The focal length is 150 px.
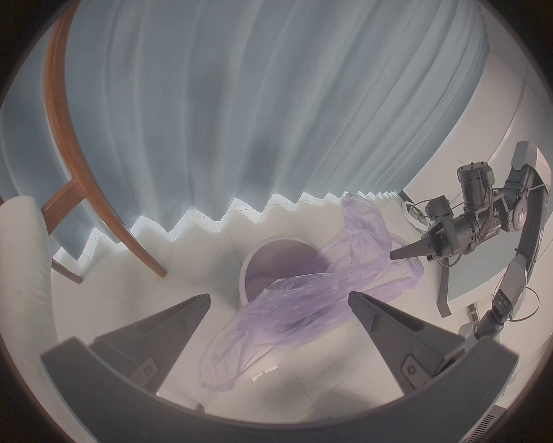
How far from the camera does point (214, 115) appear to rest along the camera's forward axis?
0.273 m

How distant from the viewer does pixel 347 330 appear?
0.477 meters

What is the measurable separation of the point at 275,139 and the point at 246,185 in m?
0.236

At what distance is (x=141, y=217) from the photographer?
0.472 m

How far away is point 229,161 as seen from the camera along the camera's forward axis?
0.415 metres

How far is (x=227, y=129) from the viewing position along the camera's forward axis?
0.996ft

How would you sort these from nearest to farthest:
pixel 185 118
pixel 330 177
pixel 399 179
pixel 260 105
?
pixel 185 118 < pixel 260 105 < pixel 330 177 < pixel 399 179

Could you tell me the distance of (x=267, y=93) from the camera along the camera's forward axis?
339mm

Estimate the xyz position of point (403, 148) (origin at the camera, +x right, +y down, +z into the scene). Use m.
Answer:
(0.934, -0.546, 0.818)

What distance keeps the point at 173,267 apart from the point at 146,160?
353 millimetres

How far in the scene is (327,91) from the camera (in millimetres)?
392

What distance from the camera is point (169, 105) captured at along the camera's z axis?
0.785 feet

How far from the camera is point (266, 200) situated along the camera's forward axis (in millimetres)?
625

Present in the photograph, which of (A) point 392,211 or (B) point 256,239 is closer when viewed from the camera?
(B) point 256,239

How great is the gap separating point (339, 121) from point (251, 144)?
0.329m

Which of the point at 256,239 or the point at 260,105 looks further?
the point at 256,239

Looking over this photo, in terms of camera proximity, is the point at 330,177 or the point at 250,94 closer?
the point at 250,94

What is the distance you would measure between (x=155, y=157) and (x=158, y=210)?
17.6 cm

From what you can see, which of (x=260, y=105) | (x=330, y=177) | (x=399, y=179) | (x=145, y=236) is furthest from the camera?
(x=399, y=179)

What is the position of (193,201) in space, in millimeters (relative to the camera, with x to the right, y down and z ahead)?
(-329, -87, 540)

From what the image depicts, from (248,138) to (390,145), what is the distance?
88.3 centimetres

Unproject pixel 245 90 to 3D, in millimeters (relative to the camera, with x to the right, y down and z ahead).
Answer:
(-75, -313, 278)

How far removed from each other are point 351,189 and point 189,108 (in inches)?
42.48
